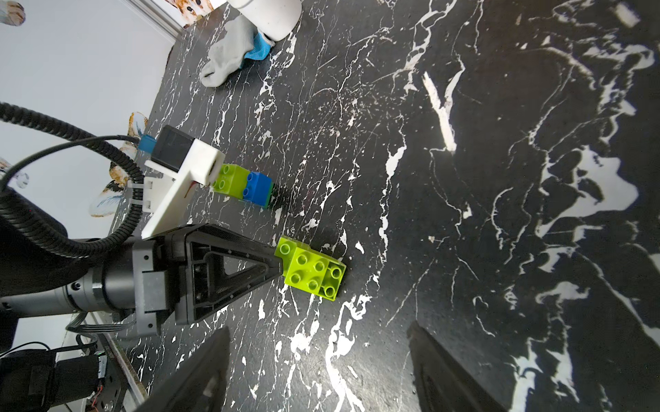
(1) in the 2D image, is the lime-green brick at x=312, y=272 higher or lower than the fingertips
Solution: The lime-green brick at x=312, y=272 is higher in the 2D image.
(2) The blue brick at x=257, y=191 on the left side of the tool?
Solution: yes
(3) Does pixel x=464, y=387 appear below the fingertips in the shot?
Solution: Yes.
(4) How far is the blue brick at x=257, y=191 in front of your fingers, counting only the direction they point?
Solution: I'd say 6.9 in.
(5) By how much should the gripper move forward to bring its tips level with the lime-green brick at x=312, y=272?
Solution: Close to 3.6 in.
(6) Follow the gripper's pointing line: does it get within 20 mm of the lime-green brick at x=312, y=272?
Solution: no
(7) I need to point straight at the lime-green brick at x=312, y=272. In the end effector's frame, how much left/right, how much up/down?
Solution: It's 0.3 in to the left and 1.8 in down.
